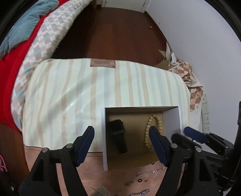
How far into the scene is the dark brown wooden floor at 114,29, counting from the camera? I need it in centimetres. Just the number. 90.6
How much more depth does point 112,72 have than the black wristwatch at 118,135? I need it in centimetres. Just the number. 7.4
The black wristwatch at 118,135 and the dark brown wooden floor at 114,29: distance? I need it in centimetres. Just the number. 122.4
